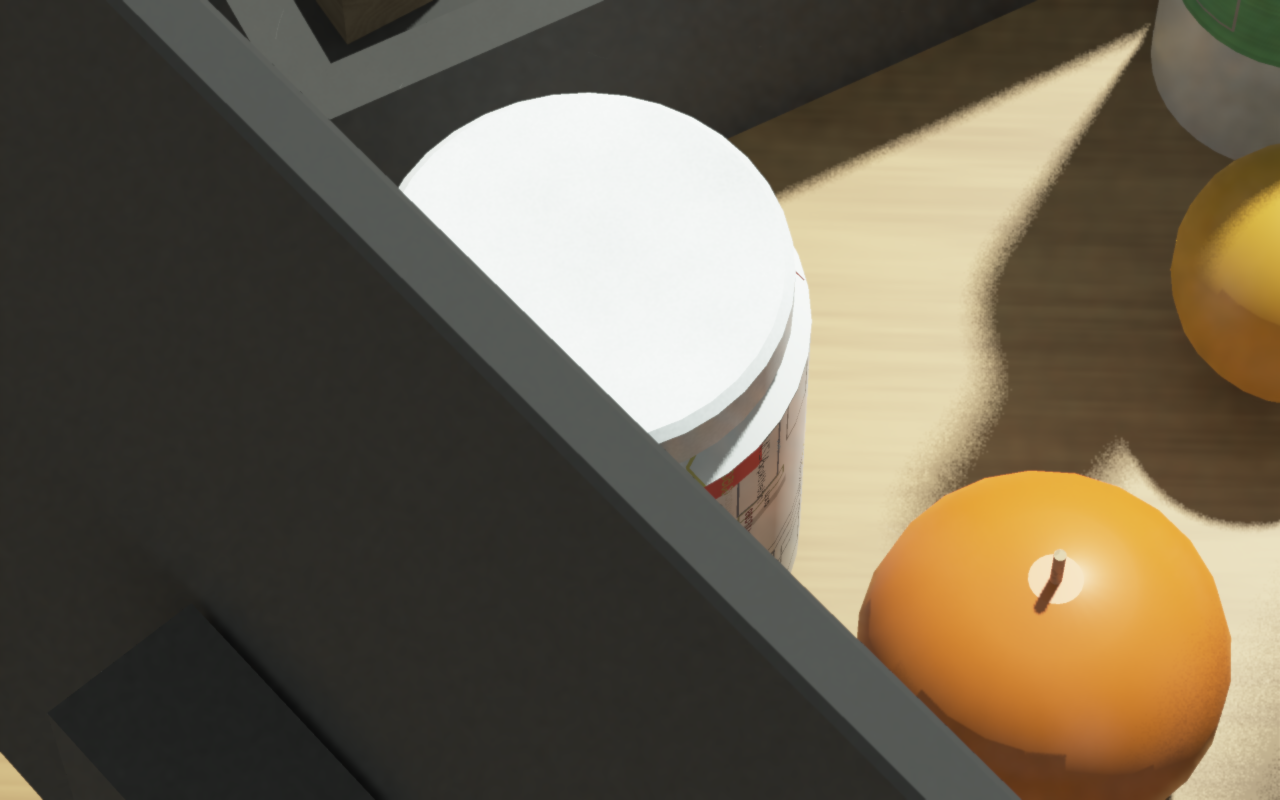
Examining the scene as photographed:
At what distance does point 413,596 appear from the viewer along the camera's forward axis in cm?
48.3

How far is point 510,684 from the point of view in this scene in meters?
0.473

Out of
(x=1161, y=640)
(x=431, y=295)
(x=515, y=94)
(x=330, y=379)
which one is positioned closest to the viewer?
(x=431, y=295)

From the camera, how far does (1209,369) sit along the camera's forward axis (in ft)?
2.983

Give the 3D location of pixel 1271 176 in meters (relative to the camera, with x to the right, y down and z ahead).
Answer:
(0.133, -0.047, 0.870)

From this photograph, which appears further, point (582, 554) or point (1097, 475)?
point (1097, 475)

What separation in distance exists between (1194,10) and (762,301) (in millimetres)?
165

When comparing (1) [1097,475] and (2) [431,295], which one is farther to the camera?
(1) [1097,475]

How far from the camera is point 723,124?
93.4 centimetres

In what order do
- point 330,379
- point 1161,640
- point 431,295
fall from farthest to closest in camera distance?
point 1161,640 > point 330,379 > point 431,295

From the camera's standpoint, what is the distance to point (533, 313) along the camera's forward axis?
2.590 ft

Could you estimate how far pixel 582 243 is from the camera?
0.797 m

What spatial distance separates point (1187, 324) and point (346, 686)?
0.385 m

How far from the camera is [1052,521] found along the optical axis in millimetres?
814

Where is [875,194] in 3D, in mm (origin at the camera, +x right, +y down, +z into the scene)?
(53, -46, 932)

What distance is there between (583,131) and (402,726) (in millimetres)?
300

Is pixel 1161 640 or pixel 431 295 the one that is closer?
pixel 431 295

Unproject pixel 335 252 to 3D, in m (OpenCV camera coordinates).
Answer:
(-0.031, -0.015, 0.426)

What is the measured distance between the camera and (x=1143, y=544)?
0.815 meters

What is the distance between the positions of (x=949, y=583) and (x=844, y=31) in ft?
0.546

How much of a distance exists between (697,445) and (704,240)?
0.041 m

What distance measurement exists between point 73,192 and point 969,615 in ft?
1.136

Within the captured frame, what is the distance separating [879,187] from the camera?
0.933 m
